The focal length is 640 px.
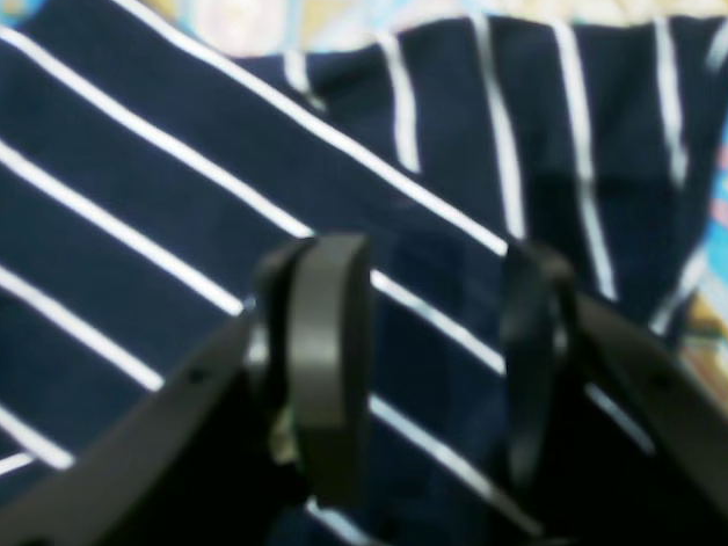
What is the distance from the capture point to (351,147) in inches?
7.27

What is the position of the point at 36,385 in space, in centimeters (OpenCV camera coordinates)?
(-8.8, 3.1, 18.0)

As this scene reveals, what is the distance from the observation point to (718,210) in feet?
0.610

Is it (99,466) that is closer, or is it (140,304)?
(99,466)

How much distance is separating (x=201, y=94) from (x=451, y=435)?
0.119 meters

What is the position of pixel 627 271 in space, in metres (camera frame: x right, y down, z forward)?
(0.078, 0.000, 0.181)

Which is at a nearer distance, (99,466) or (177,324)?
(99,466)

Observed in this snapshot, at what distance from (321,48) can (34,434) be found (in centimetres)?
13.7

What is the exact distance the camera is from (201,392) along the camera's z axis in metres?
0.082

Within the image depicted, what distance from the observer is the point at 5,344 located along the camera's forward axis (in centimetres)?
18.2

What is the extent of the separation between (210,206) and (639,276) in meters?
0.125

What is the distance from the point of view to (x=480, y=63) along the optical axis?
185 mm

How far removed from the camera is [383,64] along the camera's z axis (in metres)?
0.188

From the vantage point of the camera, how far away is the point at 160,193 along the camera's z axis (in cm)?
18.6

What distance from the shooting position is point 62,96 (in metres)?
0.194

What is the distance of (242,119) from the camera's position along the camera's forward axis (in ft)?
0.617

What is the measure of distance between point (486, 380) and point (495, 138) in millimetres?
69

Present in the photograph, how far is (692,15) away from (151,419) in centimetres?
19.6

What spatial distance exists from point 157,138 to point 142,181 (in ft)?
0.043

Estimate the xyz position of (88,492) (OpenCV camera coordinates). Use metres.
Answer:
(-0.028, 0.023, 0.067)
